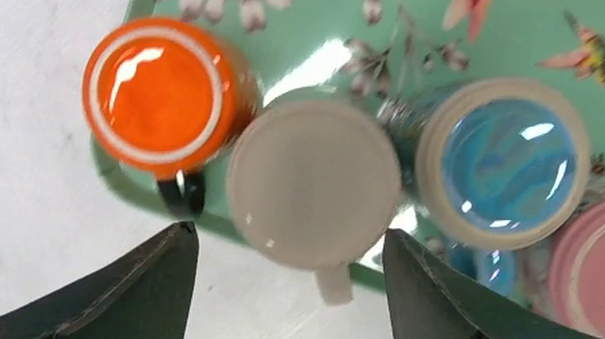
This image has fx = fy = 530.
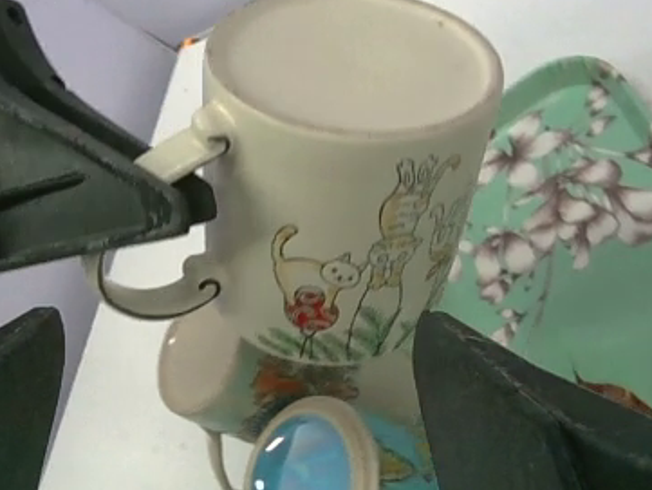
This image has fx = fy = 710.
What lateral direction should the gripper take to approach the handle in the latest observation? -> left
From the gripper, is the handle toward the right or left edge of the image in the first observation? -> left
